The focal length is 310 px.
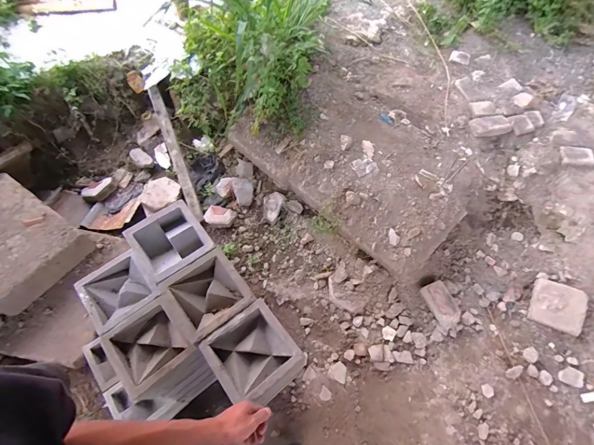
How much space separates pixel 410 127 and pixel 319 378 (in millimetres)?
1284

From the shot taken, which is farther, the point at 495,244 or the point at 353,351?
the point at 495,244

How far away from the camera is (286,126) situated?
149.1 cm

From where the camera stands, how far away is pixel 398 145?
1.50 meters

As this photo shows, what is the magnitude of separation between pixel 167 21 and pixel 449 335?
2.14 m

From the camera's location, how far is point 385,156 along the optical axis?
1.49 meters

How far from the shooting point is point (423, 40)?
1983mm

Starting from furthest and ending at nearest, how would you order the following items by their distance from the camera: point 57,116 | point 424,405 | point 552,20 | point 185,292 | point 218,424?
point 552,20
point 57,116
point 424,405
point 185,292
point 218,424

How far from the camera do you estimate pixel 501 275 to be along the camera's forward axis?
150.9cm

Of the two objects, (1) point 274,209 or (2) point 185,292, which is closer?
(2) point 185,292

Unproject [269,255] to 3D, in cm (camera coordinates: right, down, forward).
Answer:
(-14.2, 17.1, 157.9)

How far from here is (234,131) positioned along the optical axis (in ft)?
5.15

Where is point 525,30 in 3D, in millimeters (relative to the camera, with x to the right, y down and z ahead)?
(1411, -1190, 1908)

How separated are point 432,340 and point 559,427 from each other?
0.54 m

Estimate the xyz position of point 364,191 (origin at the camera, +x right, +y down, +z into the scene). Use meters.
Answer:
(0.313, -0.142, 1.423)

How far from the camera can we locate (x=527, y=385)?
131.4 centimetres

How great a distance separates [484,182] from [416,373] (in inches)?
37.67

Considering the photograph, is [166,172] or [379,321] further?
[166,172]

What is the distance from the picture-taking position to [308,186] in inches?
59.10

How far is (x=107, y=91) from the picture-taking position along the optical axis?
1.52 metres

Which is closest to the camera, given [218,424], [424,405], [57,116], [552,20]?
[218,424]

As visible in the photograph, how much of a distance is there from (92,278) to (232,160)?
98.7cm

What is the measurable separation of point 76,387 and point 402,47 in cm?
244.9
